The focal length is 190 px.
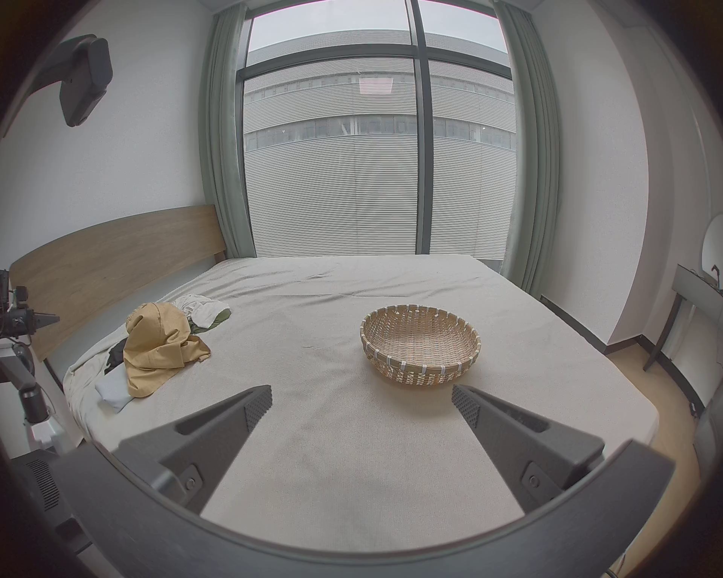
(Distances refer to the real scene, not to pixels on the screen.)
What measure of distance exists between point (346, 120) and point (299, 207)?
74.8 cm

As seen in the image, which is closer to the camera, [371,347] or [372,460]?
[372,460]

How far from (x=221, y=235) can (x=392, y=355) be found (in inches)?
63.97

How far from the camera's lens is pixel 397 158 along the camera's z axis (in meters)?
1.250

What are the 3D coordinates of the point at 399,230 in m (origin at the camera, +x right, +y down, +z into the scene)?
(0.293, -0.453, 1.451)

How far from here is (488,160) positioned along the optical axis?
1.095 meters

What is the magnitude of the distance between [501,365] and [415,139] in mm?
1508

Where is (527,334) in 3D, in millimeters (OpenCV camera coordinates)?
(513, 138, 484)

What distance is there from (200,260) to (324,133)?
1.309 m

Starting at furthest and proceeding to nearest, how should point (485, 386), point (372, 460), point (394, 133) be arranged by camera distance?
point (394, 133), point (485, 386), point (372, 460)

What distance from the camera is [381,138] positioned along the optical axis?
3.909 feet

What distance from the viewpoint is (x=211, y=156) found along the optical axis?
107.5 cm

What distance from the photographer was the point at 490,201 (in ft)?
3.967

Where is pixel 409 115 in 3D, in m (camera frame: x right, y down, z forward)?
(0.354, -1.274, 1.112)

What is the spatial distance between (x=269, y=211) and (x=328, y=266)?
77.4 centimetres

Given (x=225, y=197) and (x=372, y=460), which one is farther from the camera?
(x=225, y=197)

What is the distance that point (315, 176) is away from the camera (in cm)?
131.0

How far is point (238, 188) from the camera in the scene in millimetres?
1210

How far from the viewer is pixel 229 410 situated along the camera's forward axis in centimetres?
6.1

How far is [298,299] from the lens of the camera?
0.757 metres

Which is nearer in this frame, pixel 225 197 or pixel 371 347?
pixel 371 347

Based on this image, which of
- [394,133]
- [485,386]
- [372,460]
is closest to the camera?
[372,460]

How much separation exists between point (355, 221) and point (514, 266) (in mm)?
1272
